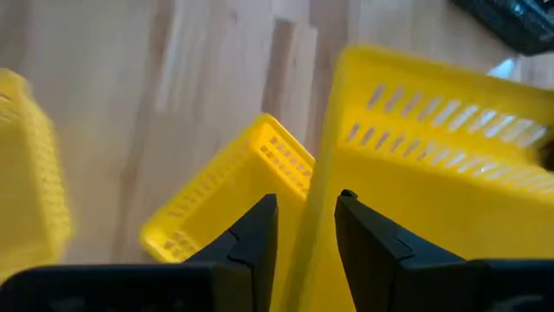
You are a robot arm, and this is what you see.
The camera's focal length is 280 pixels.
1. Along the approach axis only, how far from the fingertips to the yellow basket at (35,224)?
~0.069 meters
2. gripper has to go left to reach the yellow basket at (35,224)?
yes
